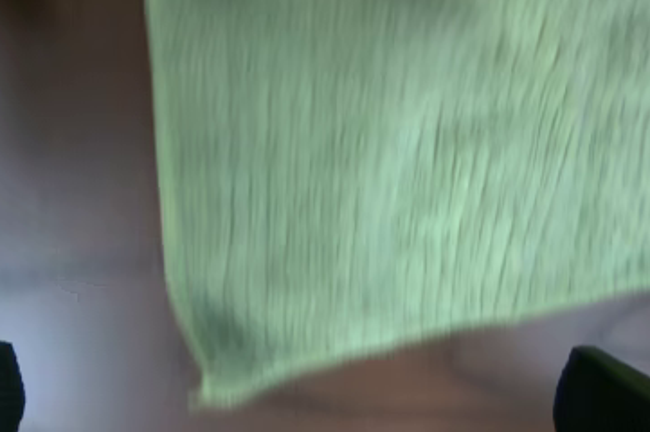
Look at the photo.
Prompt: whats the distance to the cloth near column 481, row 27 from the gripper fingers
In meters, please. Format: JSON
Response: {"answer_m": 0.153}

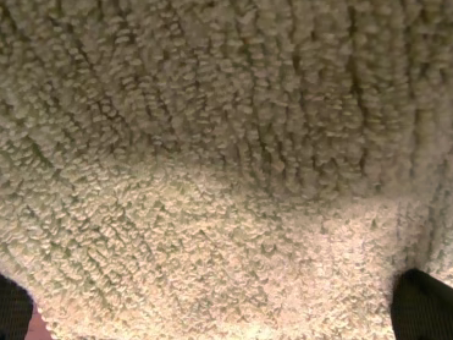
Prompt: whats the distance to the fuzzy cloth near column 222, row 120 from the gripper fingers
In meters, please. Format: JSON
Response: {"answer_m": 0.046}

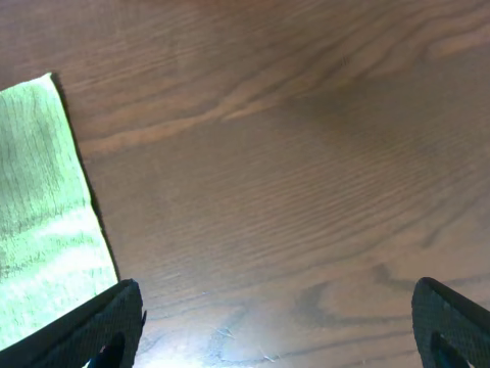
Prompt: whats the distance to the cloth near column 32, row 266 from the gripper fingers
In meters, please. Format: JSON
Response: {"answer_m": 0.321}

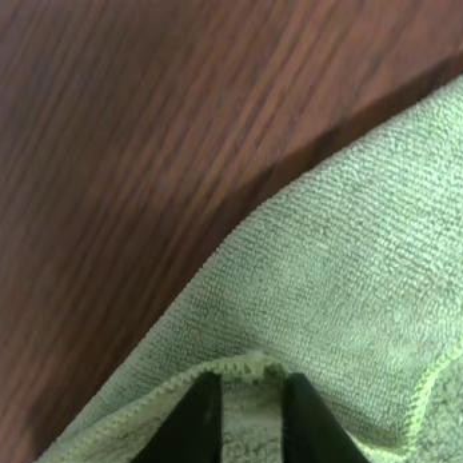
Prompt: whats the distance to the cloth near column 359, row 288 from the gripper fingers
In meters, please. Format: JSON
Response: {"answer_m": 0.041}

